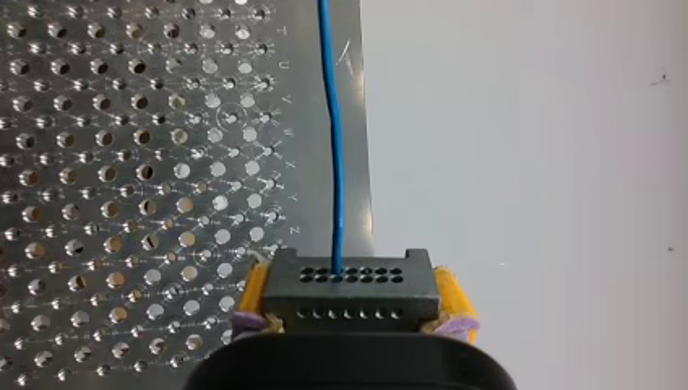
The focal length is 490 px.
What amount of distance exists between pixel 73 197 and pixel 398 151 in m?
0.19

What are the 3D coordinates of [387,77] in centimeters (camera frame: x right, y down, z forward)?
(2.6, -8.4, 31.4)

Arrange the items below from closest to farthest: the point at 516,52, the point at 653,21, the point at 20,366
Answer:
1. the point at 20,366
2. the point at 516,52
3. the point at 653,21

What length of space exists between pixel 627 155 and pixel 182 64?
12.21 inches

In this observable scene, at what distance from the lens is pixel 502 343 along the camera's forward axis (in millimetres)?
337

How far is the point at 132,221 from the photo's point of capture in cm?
27.9

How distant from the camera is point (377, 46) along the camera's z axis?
31.2 cm

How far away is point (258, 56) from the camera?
0.29 meters

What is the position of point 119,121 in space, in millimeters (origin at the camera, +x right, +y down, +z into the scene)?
(-129, -50, 280)

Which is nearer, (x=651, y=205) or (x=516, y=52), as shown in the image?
(x=516, y=52)

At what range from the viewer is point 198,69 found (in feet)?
0.94

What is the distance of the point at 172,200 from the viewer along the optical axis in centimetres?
28.4

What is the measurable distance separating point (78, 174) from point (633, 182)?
368mm

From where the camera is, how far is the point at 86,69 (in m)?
0.27

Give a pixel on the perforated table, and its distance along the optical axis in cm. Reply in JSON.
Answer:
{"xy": [122, 163], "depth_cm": 27.8}

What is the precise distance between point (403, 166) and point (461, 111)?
55mm

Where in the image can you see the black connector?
(349, 275)

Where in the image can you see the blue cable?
(338,148)

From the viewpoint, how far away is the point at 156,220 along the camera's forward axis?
0.28 m

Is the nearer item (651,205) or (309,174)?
(309,174)
